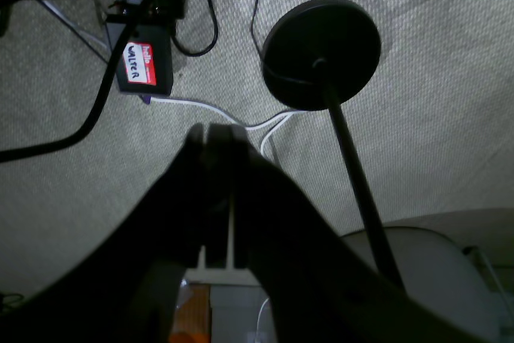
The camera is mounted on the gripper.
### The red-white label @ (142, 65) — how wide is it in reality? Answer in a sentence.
The width of the red-white label @ (142, 65) is 4.8 cm.

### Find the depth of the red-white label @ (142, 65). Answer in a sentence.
In camera coordinates, the red-white label @ (142, 65) has a depth of 51.7 cm.

